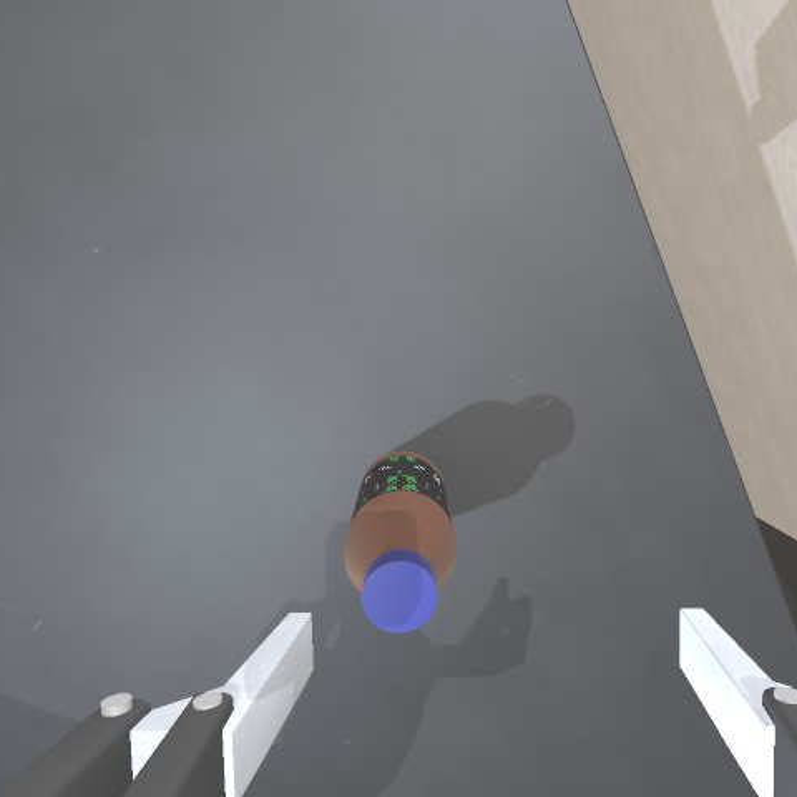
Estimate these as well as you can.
Is the bottle beyond where the jaws end up after a 6 cm advance along their pointing direction? (yes/no)
Answer: Yes.
How far ahead, along the approach direction, is the surface at x=528, y=201 from the gripper fingers in centimeters? Tell me briefly.
Answer: Looks like 26.4 cm.
From the tips of the fingers, how far is it to the surface at x=22, y=698 in centimeters? Tell me briefly.
Answer: The gap is 40.4 cm.
Need the vertical delta between the gripper's pointing axis and the surface at x=528, y=201 in tool coordinates. In centimeters, please. Tell me briefly.
Answer: A correction of 15.6 cm up.
